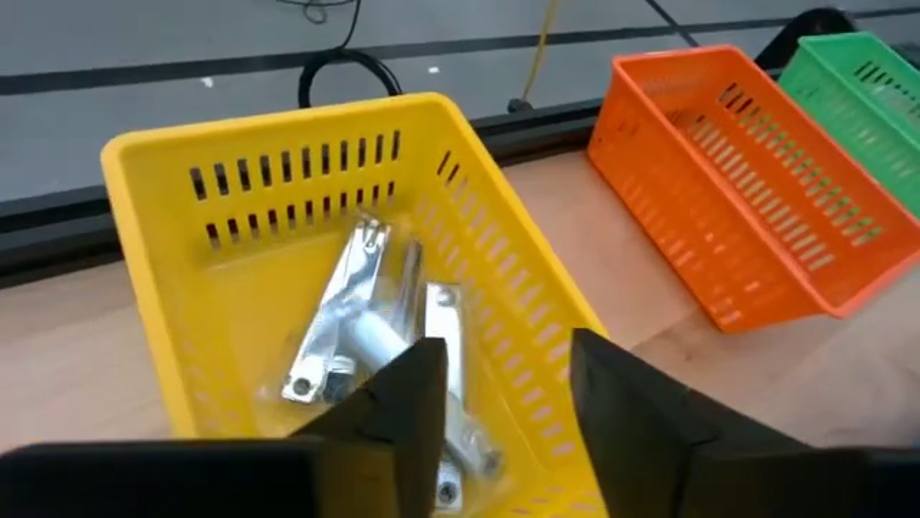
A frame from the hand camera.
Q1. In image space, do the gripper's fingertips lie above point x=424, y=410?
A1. yes

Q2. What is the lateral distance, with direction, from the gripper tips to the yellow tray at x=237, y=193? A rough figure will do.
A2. 9 cm to the left

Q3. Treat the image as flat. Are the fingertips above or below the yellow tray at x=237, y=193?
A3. below

